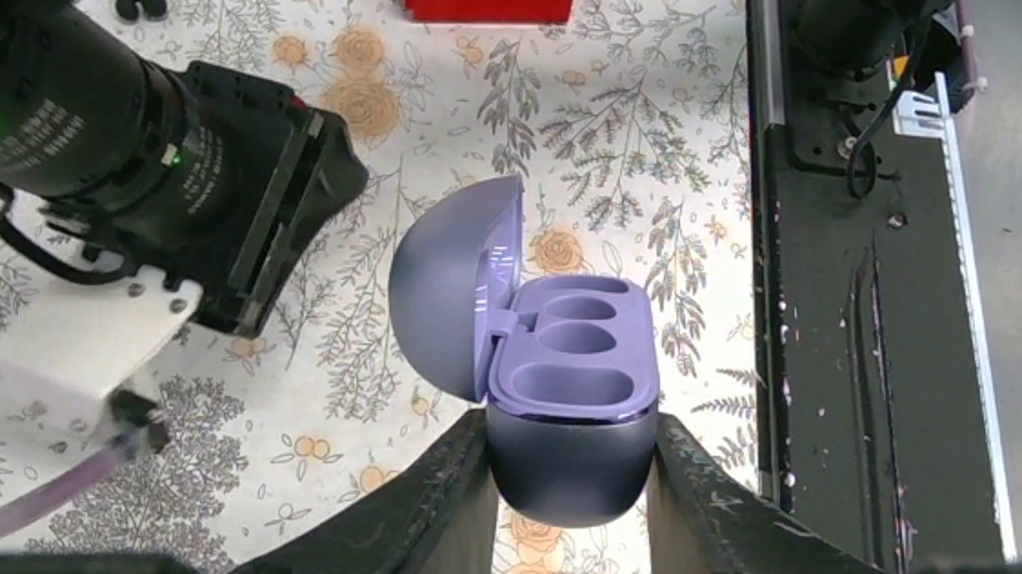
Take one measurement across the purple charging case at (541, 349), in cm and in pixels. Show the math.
Actual size ≈ 5.6 cm
Edges: (438, 202), (641, 490)
Size in pixels = sqrt((641 - 438)^2 + (490 - 202)^2) = 352 px
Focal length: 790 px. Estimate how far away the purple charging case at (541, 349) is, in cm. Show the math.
Distance = focal length * actual size / size in pixels = 790 * 5.6 / 352 = 12.6 cm
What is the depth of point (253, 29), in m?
0.454
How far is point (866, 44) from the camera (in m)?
0.472
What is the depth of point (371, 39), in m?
0.466
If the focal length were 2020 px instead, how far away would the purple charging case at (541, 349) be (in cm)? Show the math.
Distance = focal length * actual size / size in pixels = 2020 * 5.6 / 352 = 32.1 cm
